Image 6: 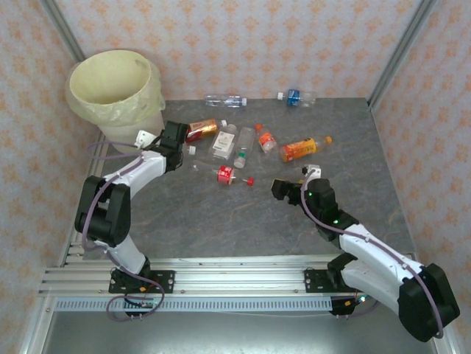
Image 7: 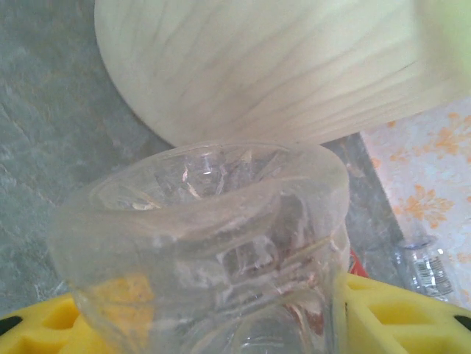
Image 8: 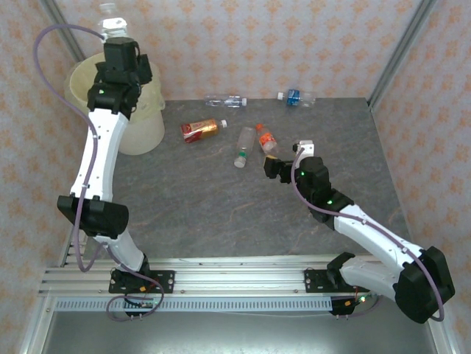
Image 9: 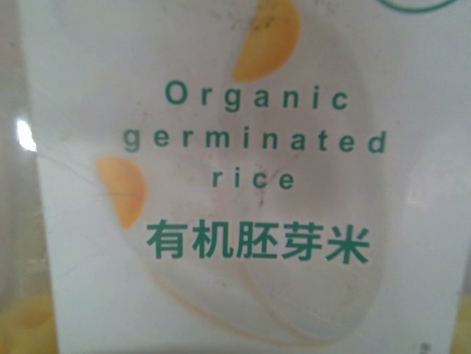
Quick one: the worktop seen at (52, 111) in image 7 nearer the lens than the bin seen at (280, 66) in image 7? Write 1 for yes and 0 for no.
0
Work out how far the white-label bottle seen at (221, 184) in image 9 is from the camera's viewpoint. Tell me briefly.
Approximately 65 mm.
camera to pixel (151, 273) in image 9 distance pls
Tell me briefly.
Close to 70 mm.
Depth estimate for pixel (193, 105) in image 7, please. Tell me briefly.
169 mm from the camera.
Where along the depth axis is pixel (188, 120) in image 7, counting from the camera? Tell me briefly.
Its depth is about 186 mm.
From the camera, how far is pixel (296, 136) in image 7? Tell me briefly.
The depth is 168 mm.
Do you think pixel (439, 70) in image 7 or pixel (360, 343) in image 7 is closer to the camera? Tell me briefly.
Pixel (360, 343) in image 7 sits closer.
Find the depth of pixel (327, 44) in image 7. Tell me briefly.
Somewhere near 101 mm.
